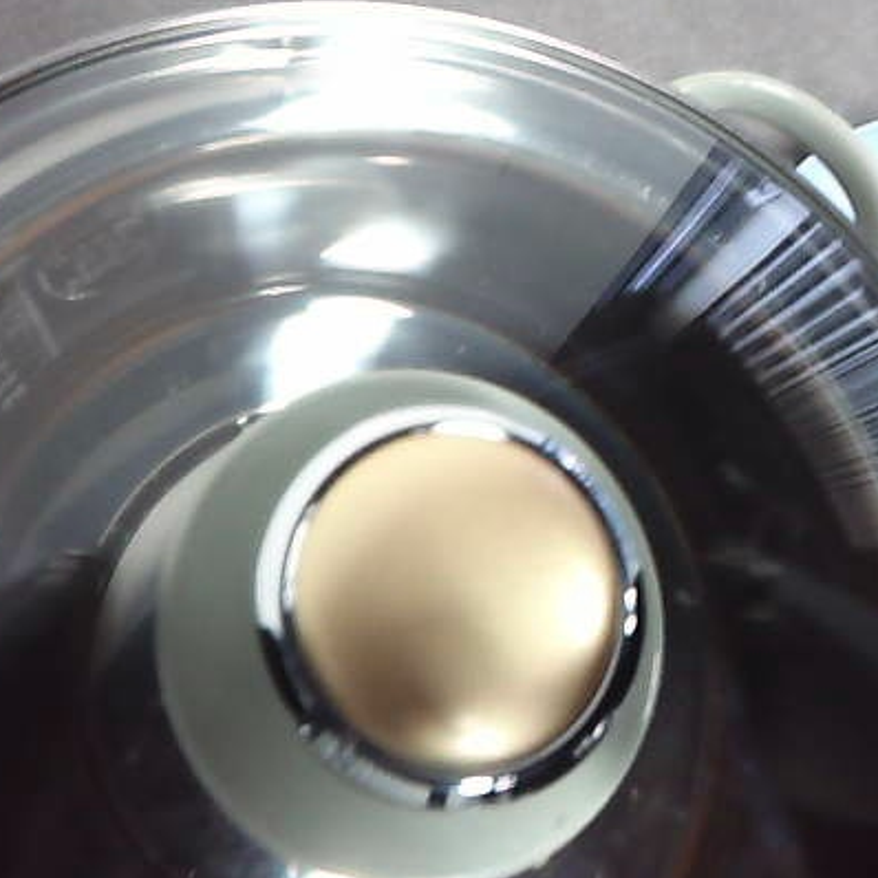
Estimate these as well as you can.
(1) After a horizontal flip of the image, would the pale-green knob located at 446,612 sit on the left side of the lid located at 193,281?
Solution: yes
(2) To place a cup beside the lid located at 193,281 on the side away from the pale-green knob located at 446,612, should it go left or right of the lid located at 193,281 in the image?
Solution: left
